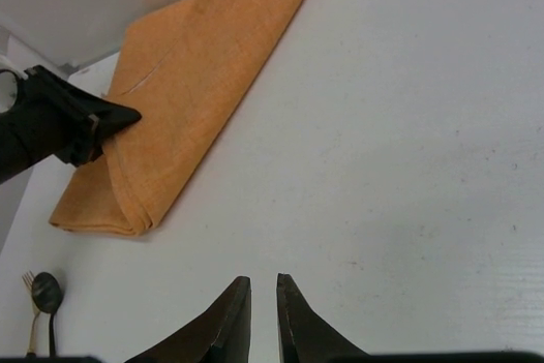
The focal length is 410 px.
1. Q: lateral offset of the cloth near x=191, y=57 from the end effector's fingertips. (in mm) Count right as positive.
-100
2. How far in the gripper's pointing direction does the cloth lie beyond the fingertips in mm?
409
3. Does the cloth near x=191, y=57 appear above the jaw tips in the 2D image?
yes
